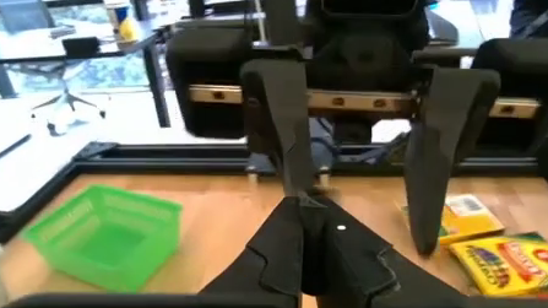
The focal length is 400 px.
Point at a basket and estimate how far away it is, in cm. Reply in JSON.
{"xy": [107, 239], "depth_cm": 50.7}
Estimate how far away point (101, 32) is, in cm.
200.8
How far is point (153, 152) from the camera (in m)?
0.690
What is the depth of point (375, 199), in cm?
53.3
